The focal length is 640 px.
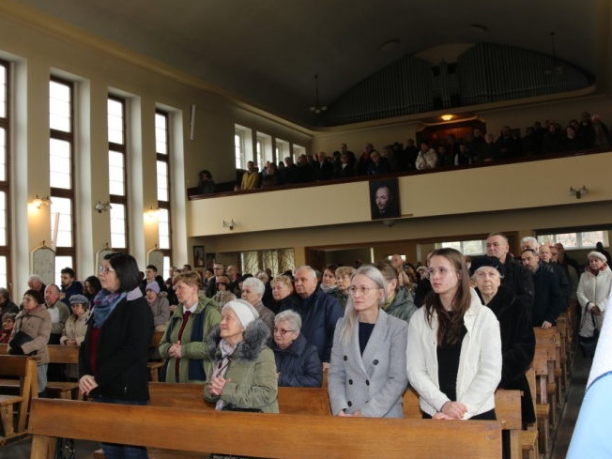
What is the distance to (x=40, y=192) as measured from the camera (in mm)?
11572

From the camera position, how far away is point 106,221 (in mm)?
12898

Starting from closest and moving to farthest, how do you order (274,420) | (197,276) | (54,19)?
(274,420), (197,276), (54,19)

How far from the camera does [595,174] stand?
1206cm

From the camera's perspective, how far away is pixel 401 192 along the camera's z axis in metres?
13.6

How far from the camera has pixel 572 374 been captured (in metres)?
7.46

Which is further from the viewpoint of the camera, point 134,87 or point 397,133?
point 397,133

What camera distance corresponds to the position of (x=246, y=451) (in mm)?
2692

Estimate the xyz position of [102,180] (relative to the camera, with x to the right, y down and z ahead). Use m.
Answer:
(-4.06, -0.98, 12.92)

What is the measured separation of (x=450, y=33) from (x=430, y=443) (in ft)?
57.9

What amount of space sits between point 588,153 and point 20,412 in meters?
10.6

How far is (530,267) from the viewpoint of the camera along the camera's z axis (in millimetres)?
5902

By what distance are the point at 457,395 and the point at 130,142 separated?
12454mm

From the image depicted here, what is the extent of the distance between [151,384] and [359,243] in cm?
1084

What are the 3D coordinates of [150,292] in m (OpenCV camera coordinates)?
(-1.97, 0.80, 8.19)

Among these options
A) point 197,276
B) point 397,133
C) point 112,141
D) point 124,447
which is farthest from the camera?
point 397,133

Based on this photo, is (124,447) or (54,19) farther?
(54,19)

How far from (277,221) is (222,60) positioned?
4060 mm

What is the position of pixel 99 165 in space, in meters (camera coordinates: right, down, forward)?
(-4.10, -1.27, 12.88)

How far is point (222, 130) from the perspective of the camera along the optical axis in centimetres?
1660

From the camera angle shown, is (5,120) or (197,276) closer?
(197,276)

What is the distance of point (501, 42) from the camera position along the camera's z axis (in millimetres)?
18136

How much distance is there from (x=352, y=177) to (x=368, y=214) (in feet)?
2.98
